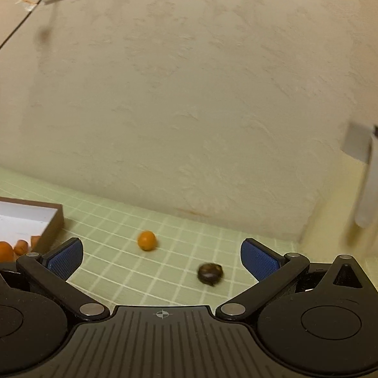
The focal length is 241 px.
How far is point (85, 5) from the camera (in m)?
0.41
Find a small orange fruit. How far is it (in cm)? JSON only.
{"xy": [147, 240], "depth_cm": 39.1}
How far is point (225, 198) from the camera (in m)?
0.48
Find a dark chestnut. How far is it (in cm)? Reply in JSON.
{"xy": [210, 274], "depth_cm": 33.0}
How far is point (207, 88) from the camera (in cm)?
41.1
